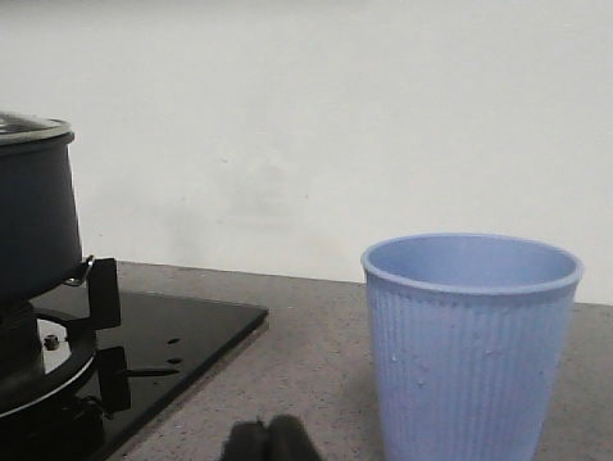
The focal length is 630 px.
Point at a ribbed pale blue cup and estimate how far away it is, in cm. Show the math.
Position in the image: (470, 308)
Endpoints: (377, 380), (553, 380)
Size in pixels = 553 − 377 = 176 px
Real size ≈ 6.4 cm
Distance from the camera = focal length × real size ÷ size in pixels = 630 × 6.4 ÷ 176 = 22.9 cm
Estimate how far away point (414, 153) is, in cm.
52.3
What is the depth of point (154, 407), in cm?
35.1
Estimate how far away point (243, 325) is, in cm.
45.9
